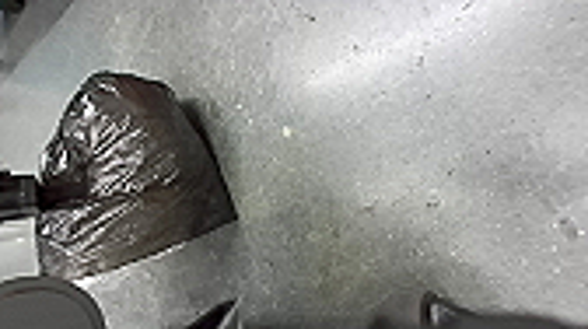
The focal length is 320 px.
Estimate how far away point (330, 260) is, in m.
0.47
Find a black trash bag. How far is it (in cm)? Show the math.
Position in the image: (131, 176)
Endpoints: (81, 86), (145, 256)
Apparent size = √((145 - 81)² + (256 - 86)²) = 182 px
Actual size ≈ 26.8 cm
Distance = focal length · actual size / apparent size = 320 · 26.8 / 182 = 47.1 cm
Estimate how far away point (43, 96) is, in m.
1.02
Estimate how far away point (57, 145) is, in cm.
47.5
